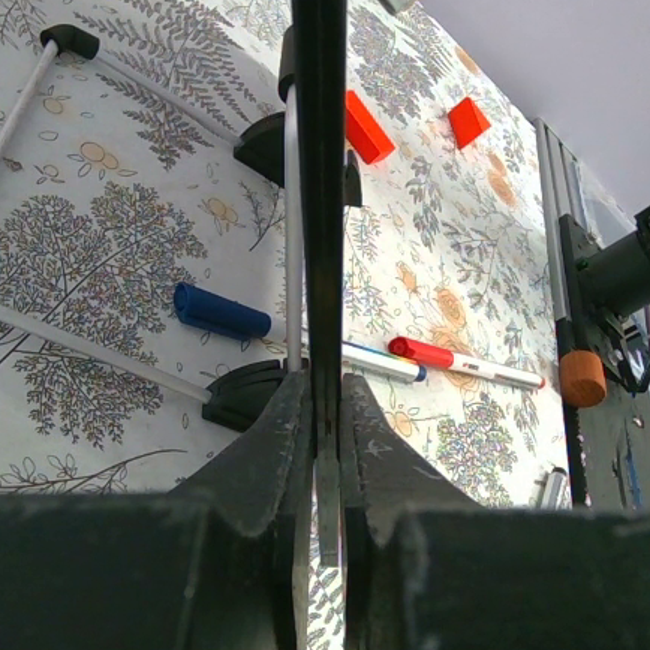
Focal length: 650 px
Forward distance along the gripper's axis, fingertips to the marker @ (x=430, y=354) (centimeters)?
11.9

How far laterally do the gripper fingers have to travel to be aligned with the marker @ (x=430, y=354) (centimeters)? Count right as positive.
5.3

